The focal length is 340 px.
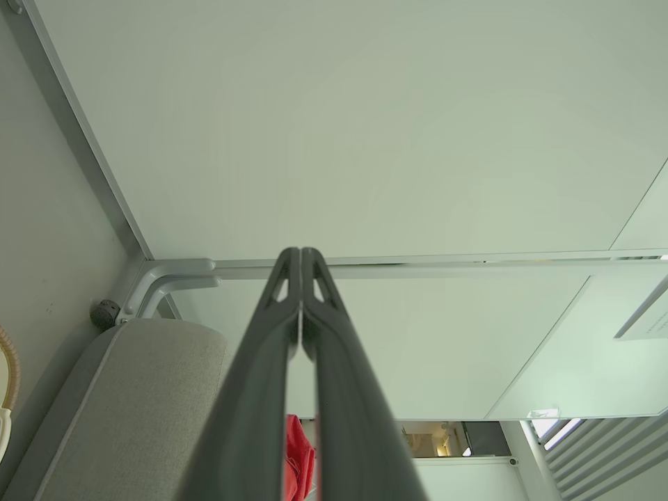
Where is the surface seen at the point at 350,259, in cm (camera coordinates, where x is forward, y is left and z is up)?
(88.0, -4.0, -2.2)

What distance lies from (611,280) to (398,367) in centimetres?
65.9

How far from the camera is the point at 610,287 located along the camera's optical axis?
966 mm

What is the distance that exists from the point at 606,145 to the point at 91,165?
3.453 ft

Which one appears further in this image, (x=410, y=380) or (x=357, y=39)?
(x=410, y=380)

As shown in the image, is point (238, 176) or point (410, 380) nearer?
point (238, 176)

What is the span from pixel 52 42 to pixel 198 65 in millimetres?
246

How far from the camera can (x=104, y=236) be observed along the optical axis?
74.0 cm

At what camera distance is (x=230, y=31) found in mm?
507

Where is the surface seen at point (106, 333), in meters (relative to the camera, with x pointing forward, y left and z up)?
(0.633, 0.455, -0.169)

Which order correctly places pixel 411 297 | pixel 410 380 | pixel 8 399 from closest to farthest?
pixel 8 399, pixel 411 297, pixel 410 380

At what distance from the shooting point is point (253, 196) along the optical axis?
728mm

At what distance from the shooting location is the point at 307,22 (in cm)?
51.0

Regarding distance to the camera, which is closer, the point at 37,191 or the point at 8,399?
the point at 8,399

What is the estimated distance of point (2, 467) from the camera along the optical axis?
0.47 meters

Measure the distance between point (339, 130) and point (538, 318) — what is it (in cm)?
82.1

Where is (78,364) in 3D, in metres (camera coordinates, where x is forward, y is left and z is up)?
(0.584, 0.478, -0.218)

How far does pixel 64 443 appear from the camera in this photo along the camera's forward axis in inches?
18.53

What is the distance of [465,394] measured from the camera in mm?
1382

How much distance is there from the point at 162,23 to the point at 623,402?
6.477 feet

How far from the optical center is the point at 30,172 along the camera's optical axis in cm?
53.0

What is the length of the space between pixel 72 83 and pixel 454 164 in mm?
726

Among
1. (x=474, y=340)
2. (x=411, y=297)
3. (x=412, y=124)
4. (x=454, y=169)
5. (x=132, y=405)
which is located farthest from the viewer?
(x=474, y=340)
